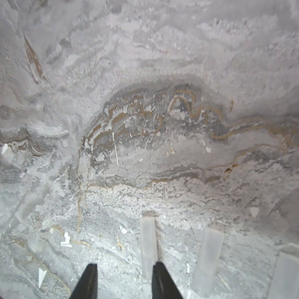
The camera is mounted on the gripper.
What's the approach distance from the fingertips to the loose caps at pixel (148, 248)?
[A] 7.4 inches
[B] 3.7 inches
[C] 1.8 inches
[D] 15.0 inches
C
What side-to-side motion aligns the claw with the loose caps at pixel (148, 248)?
Right 0.6 inches.
